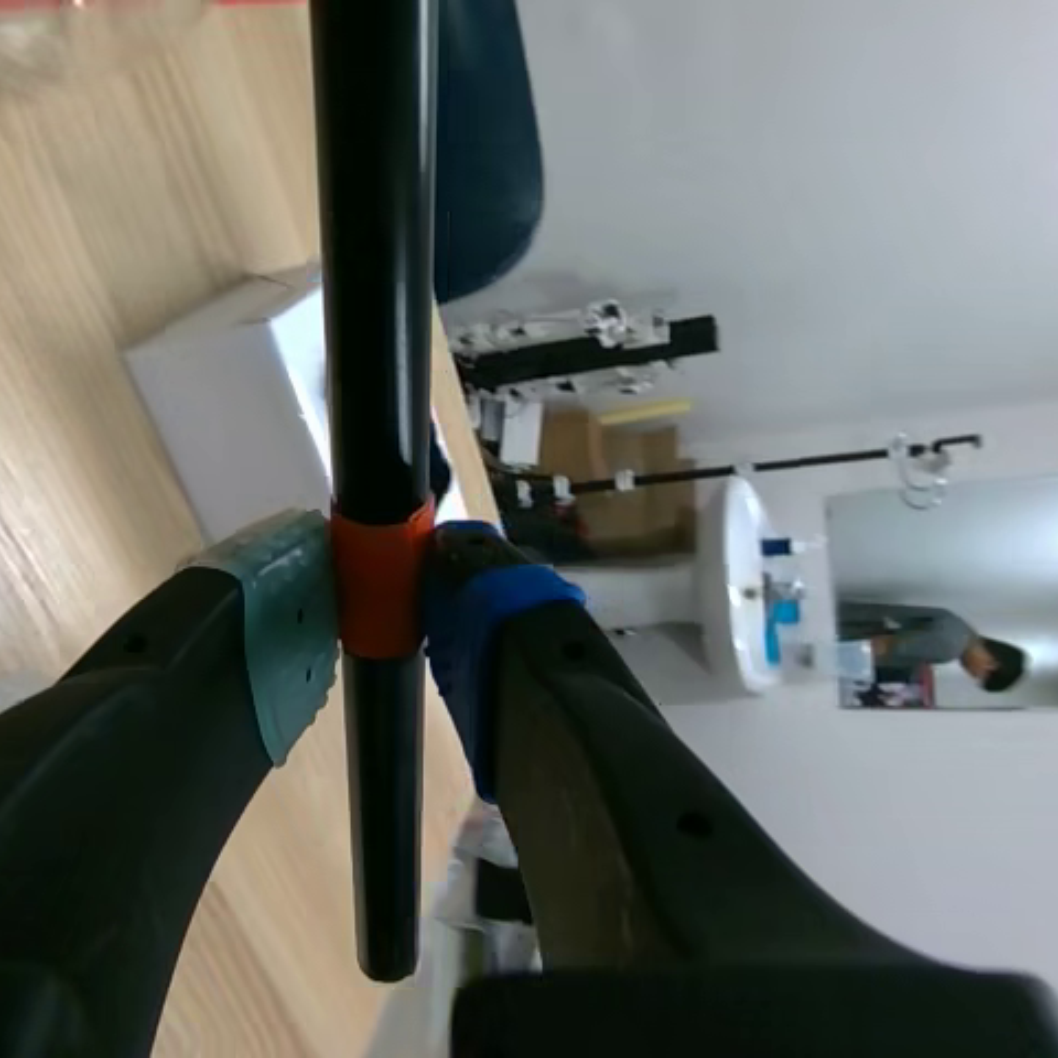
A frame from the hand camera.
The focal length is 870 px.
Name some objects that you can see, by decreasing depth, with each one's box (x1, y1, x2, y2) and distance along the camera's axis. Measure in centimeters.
1. cardboard box: [538, 408, 697, 558]; 250.3 cm
2. white sink: [560, 476, 780, 694]; 221.3 cm
3. black metal rail: [454, 315, 721, 392]; 181.2 cm
4. dark blue chair: [434, 0, 544, 302]; 64.4 cm
5. white box: [126, 267, 331, 542]; 34.5 cm

